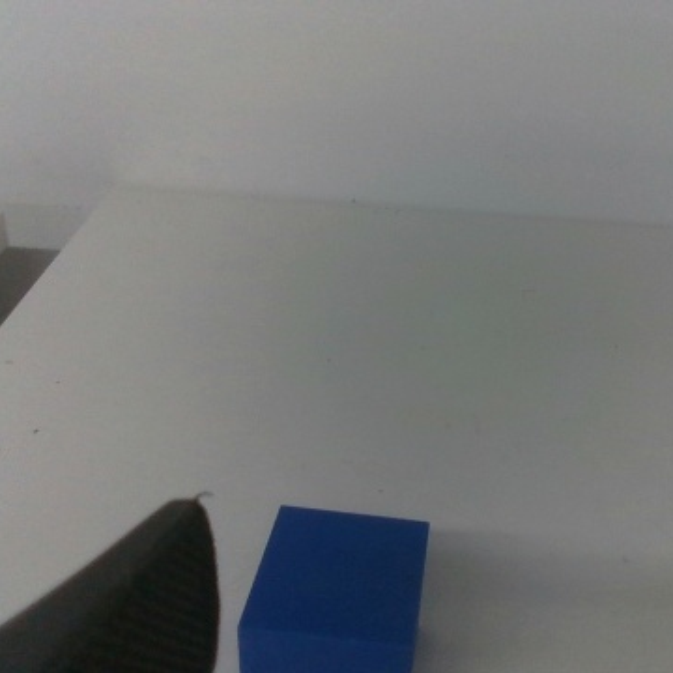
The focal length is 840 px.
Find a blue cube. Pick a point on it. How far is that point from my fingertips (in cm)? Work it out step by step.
Where the fingertips would meet: at (480, 544), depth ≈ 11.9 cm
Blue cube: at (337, 589), depth ≈ 25.8 cm
Forward = object depth - fingertip depth = 25.8 - 11.9 = 13.9 cm
Right of the fingertips ≈ -3.9 cm
Down from the fingertips ≈ 4.7 cm
Straight-line distance = √(forward² + right² + down²) = √(13.9² + (-3.9)² + 4.7²) = 15.2 cm
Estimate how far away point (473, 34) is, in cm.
55.8
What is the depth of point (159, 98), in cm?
58.5
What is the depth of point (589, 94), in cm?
57.8
